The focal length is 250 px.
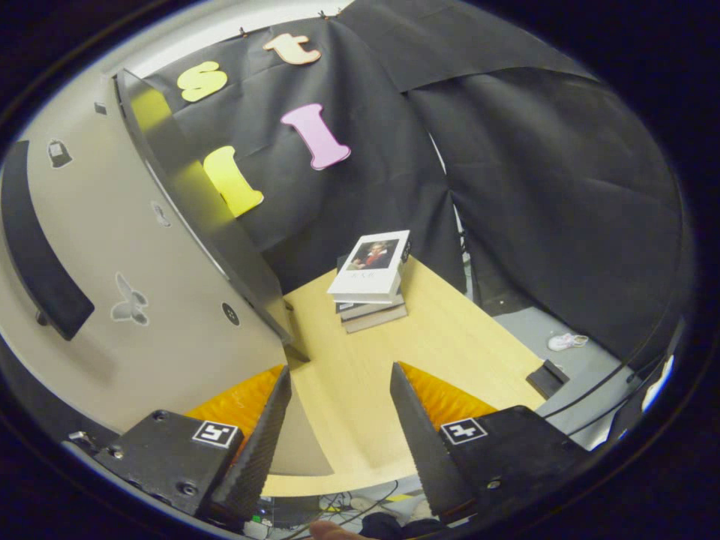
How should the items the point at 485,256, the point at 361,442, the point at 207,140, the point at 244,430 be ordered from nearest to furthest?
1. the point at 244,430
2. the point at 361,442
3. the point at 207,140
4. the point at 485,256

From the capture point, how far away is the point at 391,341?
474 millimetres

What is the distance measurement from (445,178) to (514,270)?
514 mm

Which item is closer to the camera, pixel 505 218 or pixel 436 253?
pixel 505 218

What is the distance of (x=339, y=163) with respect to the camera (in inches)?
29.54

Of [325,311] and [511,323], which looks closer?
[325,311]

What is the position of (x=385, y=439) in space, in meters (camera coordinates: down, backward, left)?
(0.303, -0.293, -0.050)

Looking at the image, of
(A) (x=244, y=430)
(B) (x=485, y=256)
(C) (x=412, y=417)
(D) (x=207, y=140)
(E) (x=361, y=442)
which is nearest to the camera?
(A) (x=244, y=430)

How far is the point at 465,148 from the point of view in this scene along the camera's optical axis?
0.707 m

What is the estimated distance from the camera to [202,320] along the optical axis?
0.645 ft

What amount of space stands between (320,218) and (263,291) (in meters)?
0.434

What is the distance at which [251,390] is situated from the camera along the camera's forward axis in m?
0.101

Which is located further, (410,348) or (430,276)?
(430,276)

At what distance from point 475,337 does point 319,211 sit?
0.633 meters

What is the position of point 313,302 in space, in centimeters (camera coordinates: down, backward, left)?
(10.7, -68.7, 13.3)

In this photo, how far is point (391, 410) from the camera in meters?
0.340

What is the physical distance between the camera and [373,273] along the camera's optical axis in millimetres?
533

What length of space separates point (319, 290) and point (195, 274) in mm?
502

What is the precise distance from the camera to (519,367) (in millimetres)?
305

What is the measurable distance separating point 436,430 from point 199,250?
0.341 metres

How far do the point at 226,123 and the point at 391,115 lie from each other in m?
0.592

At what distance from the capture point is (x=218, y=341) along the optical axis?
20.2cm

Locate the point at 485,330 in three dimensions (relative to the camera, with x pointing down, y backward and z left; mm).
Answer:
(126, -402, -240)
